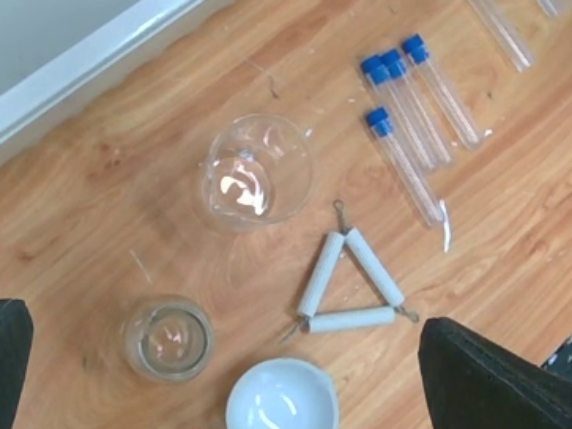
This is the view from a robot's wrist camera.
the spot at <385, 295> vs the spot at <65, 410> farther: the spot at <385, 295>
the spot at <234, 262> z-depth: 16.0 inches
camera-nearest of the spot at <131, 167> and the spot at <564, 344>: the spot at <131, 167>
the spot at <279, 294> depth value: 16.2 inches
